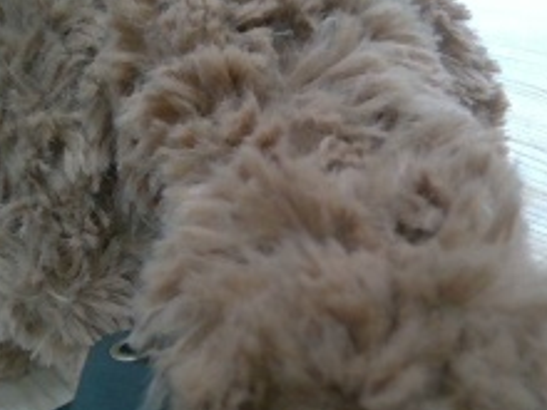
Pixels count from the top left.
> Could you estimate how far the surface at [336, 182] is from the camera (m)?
Around 0.075 m.
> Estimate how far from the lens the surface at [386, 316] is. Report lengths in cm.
The surface at [386, 316] sits about 6.4 cm away.
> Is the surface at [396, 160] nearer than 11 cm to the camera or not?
yes
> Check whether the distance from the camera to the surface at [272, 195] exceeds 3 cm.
yes
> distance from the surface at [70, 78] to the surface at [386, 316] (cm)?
Straight line: 7.3 cm.
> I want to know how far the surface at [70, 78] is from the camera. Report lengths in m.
It's 0.101 m away.
